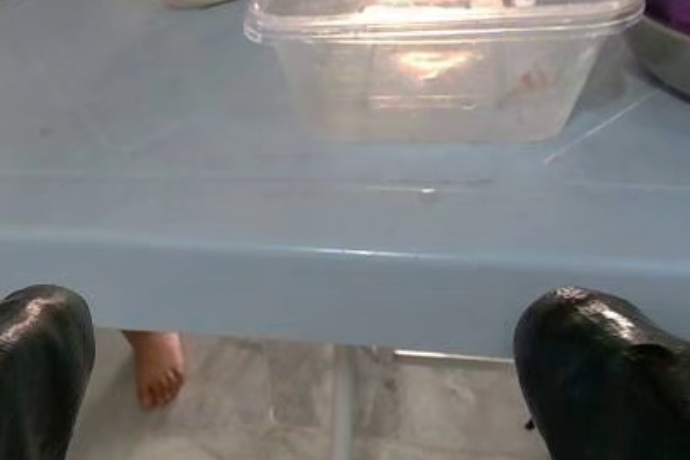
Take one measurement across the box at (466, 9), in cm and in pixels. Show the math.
Physical size ~ 12.3 cm
Endpoints: (249, 9), (641, 9)
Apparent size = 641 - 249 = 392 px
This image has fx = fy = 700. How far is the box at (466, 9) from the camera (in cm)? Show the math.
Distance from the camera = focal length * physical size / apparent size = 700 * 12.3 / 392 = 22.0 cm
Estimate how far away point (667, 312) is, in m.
0.193
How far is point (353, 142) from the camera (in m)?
0.258
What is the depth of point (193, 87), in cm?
31.4
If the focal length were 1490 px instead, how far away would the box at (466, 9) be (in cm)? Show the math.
Distance from the camera = focal length * physical size / apparent size = 1490 * 12.3 / 392 = 46.8 cm
